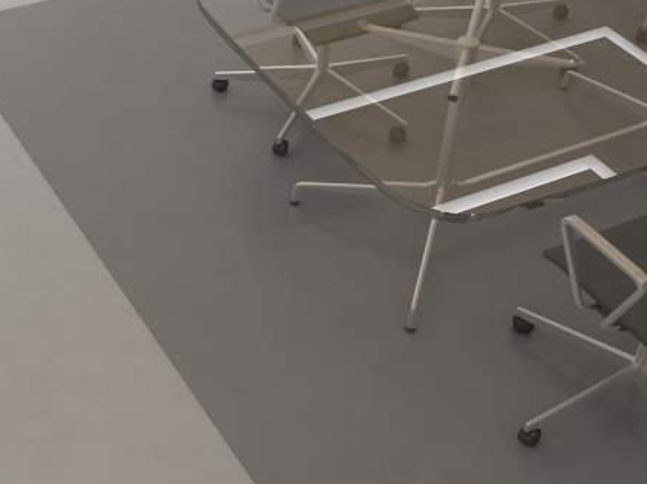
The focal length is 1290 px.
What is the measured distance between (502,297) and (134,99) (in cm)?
151

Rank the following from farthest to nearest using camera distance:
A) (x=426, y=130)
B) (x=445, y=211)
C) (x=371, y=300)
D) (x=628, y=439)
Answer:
(x=371, y=300) > (x=628, y=439) > (x=426, y=130) > (x=445, y=211)

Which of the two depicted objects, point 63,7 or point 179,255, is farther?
point 63,7

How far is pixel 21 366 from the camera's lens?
3531mm

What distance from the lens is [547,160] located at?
3.25 meters

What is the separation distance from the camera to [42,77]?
182 inches

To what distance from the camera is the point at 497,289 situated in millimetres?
3958

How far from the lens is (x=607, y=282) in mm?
3370

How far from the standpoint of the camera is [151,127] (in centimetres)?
444

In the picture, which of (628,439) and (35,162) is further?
(35,162)

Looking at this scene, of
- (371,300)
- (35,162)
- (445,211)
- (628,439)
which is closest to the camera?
(445,211)

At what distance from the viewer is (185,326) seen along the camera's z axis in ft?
12.2

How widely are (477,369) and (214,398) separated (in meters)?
0.74

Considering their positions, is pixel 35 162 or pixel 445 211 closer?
pixel 445 211

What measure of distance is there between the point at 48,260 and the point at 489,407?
4.46 feet

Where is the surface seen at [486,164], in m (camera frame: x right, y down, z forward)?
(0.39, -0.19, 3.21)

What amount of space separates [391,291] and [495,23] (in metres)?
0.84

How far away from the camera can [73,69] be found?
4679 mm

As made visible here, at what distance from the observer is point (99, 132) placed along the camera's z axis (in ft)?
14.4

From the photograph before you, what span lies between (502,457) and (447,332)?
0.46 metres

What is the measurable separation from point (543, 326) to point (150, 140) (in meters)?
1.48

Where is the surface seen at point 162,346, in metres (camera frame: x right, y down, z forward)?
(-0.46, 0.29, 3.64)

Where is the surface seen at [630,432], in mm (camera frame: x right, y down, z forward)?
(803, 498, 3572)
